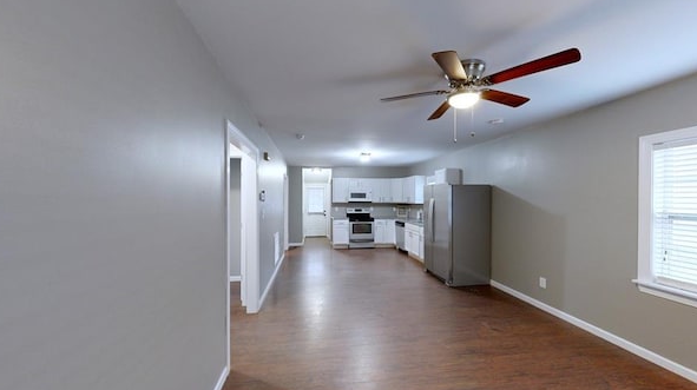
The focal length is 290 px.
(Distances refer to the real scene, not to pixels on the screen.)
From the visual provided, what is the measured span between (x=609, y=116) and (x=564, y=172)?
765 mm

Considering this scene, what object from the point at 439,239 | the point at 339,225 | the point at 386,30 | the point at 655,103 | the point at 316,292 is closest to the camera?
the point at 386,30

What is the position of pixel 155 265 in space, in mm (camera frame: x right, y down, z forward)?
(-861, 315, 1288)

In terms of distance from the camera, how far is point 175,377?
4.82 feet

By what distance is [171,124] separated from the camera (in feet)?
4.69

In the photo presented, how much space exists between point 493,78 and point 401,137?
2717mm

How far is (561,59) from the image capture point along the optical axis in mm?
1636

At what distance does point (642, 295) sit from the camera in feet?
9.04

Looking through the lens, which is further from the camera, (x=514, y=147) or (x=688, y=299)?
(x=514, y=147)

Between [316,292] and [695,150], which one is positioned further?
[316,292]

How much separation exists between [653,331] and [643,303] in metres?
0.24

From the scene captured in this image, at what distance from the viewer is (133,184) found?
1.12m

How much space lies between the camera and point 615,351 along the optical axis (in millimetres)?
2824

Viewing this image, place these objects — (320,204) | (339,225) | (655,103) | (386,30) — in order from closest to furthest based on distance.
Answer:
(386,30) < (655,103) < (339,225) < (320,204)

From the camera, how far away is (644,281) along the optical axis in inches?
108

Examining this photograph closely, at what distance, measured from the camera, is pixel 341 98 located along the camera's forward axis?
9.50ft

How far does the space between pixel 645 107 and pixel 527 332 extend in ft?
8.06

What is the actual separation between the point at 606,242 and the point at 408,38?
2.99 meters

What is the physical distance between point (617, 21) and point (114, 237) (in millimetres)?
2687

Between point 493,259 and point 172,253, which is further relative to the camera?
point 493,259

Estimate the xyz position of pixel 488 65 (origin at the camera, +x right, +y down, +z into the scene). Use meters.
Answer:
(1.05, -0.97, 2.24)

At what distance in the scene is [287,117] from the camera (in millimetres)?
3582

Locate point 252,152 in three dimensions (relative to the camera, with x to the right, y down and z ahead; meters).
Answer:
(-1.08, -0.47, 3.29)
